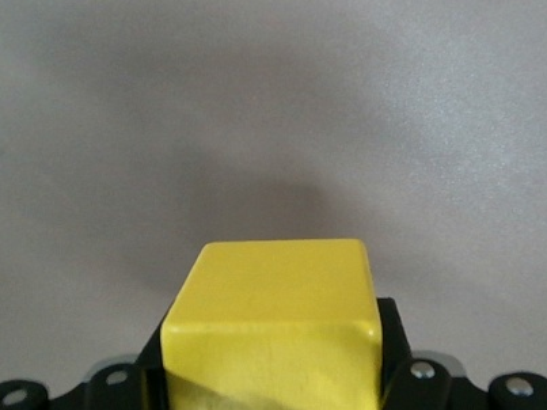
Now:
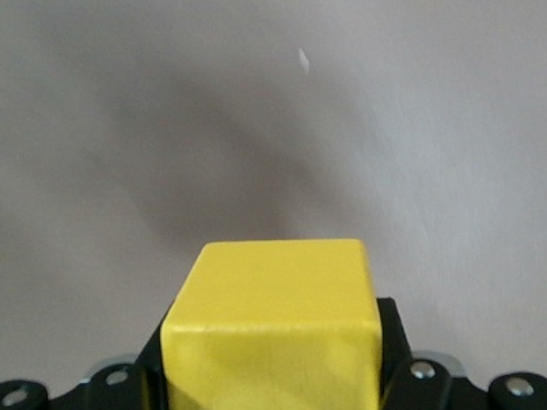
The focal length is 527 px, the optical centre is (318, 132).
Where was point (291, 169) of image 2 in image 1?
[213, 92]
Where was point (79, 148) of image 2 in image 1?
out of view
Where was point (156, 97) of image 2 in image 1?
[38, 59]
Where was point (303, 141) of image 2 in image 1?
[216, 57]
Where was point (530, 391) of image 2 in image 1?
on the gripper
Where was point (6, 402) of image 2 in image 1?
on the gripper
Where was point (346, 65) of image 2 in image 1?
out of view
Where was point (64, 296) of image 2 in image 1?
[16, 309]
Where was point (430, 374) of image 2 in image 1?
on the gripper
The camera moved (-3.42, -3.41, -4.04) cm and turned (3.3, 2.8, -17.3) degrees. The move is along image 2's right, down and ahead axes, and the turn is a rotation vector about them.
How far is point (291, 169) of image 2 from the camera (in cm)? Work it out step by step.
In image 1: (213, 92)
Lens distortion: small
With the camera's turn undone = (213, 92) rotated by (-3.3, -2.8, 17.3) degrees = (199, 88)
Parallax in x = 199 − 291 = -92 px
Pixels from centre = 199 − 318 = -119 px
Depth = (focal length × move right − pixels from centre × move ahead) ÷ parallax = (527 × (-3.42) − (-119) × (-4.04)) ÷ (-92) = (-1802.34 − 480.76) ÷ (-92) = -2283.1 ÷ (-92) = 24.8 cm
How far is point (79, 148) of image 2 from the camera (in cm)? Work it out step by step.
In image 1: out of view, so can't triangulate
Depth by eye ≈ 24.5 cm
